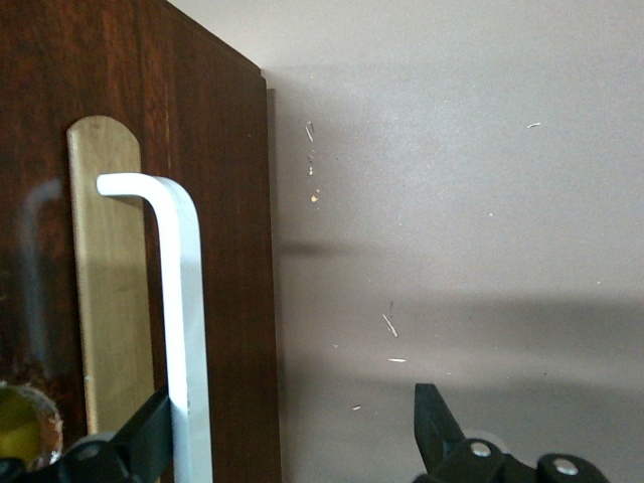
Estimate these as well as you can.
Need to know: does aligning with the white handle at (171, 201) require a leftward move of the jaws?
yes
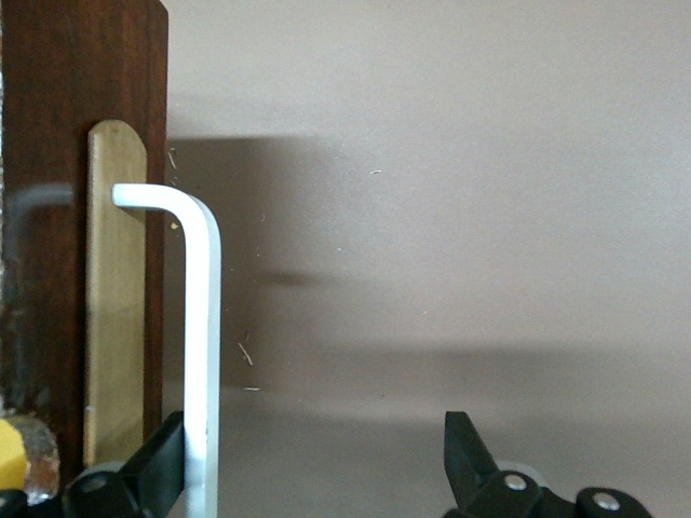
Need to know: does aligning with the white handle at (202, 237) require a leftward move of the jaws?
yes
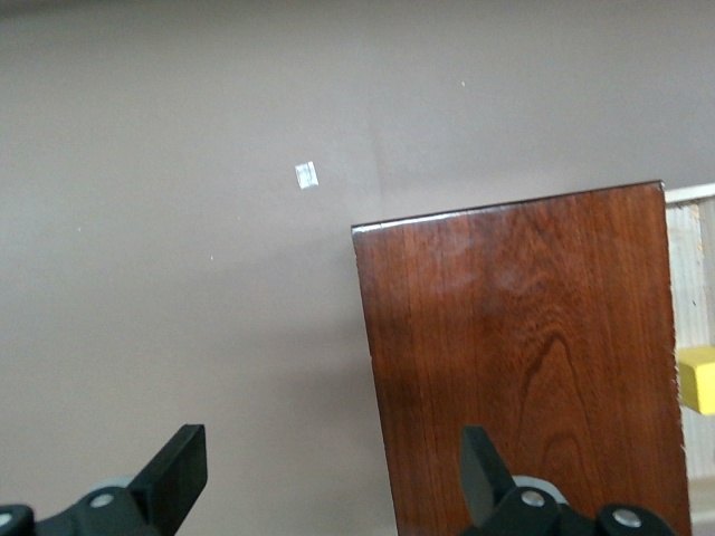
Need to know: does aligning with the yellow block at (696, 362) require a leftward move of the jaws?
no
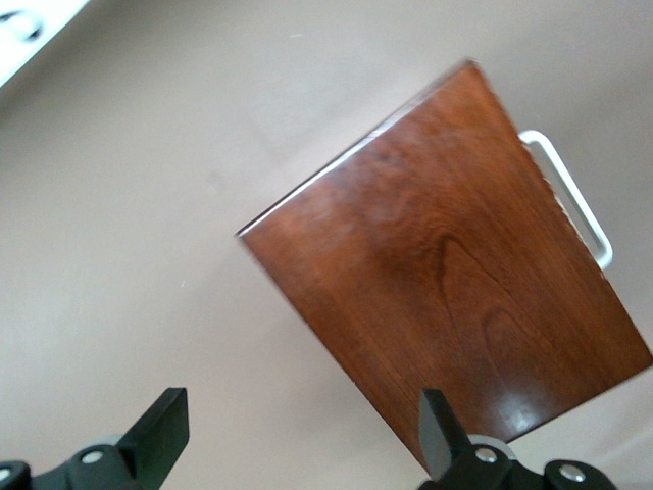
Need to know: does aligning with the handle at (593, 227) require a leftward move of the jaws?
no
